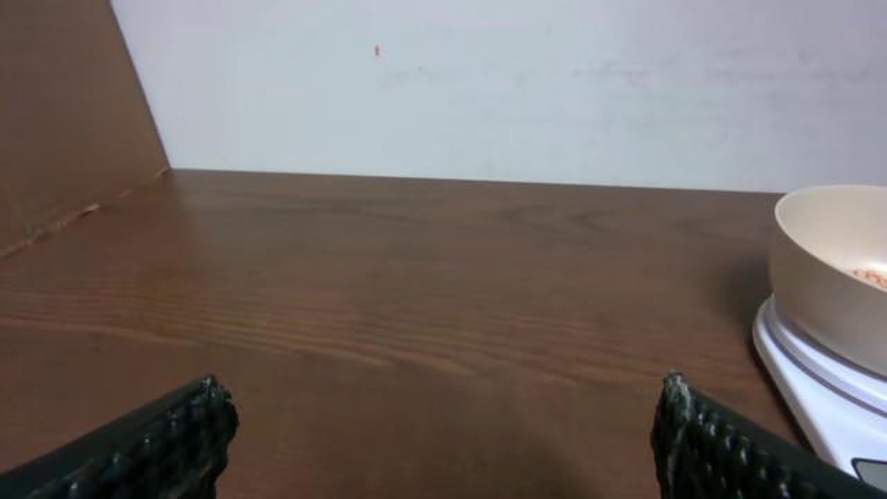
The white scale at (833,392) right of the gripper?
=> Yes.
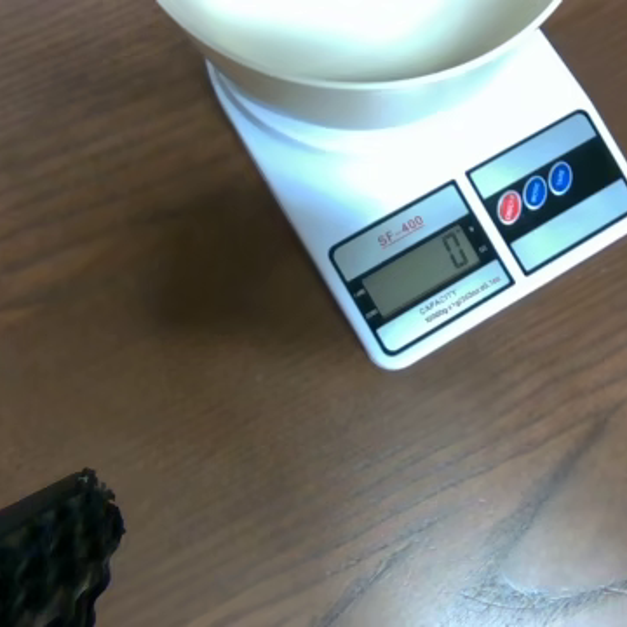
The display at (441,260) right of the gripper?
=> Yes.
